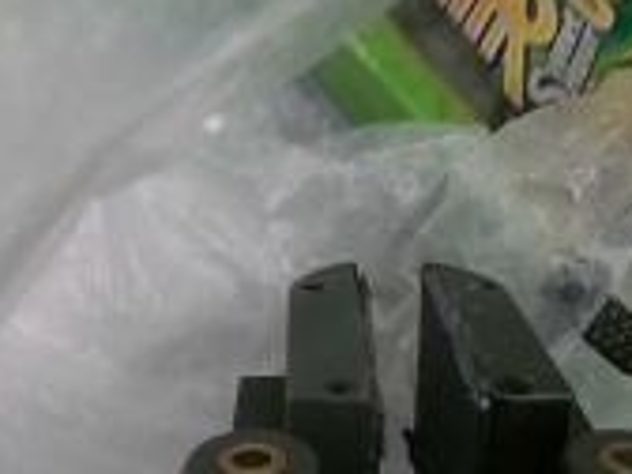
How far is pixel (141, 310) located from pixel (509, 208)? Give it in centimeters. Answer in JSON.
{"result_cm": 5.6}
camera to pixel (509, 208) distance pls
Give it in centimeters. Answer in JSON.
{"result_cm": 12.3}
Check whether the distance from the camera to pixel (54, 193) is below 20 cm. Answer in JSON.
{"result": true}
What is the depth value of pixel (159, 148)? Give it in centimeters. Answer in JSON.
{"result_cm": 11.4}
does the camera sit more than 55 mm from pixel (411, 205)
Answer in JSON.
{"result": true}
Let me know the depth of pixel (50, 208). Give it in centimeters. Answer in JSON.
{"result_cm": 10.6}
